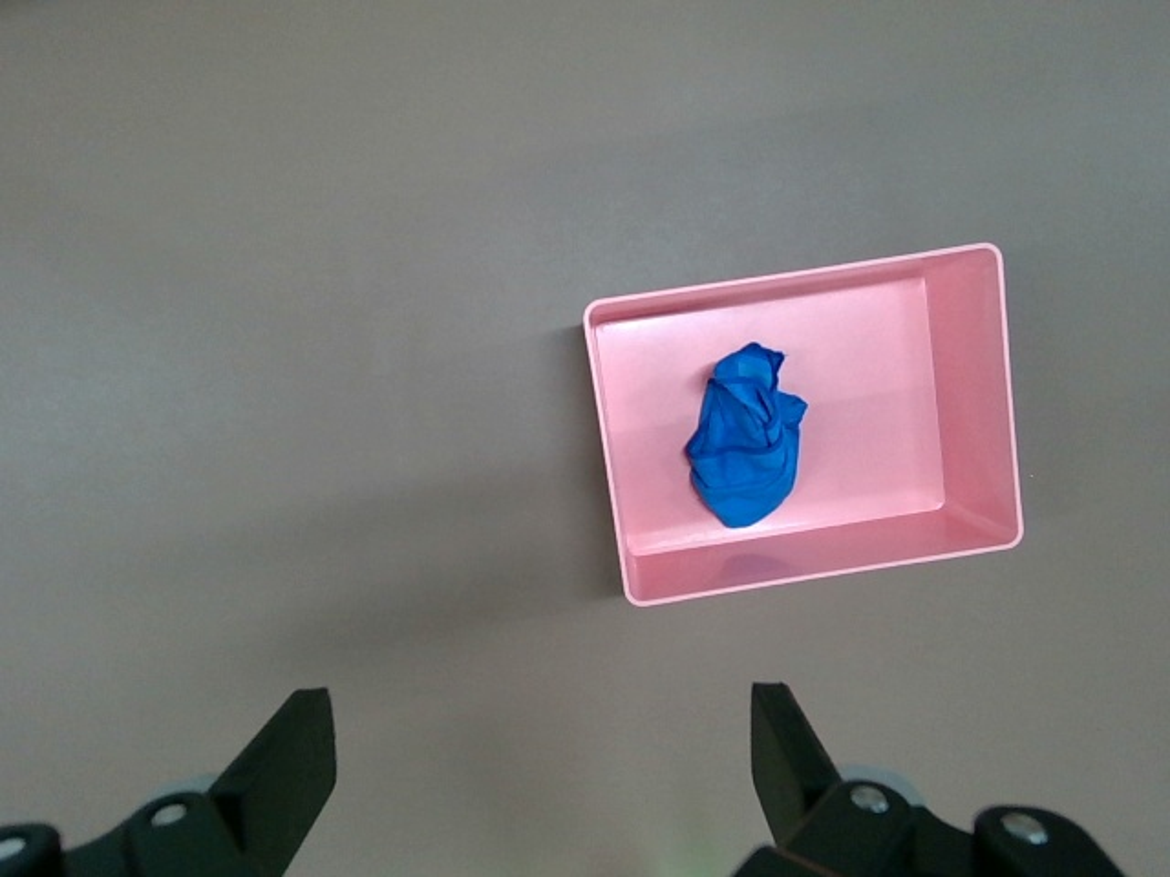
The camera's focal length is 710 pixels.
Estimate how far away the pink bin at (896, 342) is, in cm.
57.9
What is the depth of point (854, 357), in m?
0.64
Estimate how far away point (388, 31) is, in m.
0.59
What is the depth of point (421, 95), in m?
0.60
